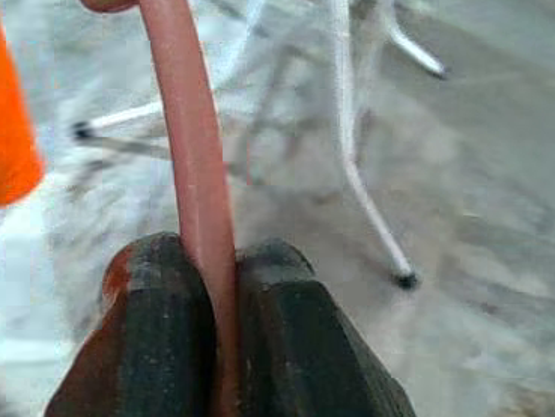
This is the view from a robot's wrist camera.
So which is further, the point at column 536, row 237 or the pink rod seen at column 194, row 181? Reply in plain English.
Comparing the point at column 536, row 237 with the pink rod seen at column 194, row 181, the object at greater depth is the point at column 536, row 237.

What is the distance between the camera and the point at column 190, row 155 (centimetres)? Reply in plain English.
The estimated depth of the point at column 190, row 155 from the camera is 8.8 centimetres.

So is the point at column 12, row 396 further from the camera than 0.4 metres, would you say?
Yep

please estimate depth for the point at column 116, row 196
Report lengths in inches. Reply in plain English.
Along the camera's viewing axis, the point at column 116, row 196 is 35.9 inches out.

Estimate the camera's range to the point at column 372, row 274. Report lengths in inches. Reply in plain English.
Along the camera's viewing axis, the point at column 372, row 274 is 38.5 inches out.

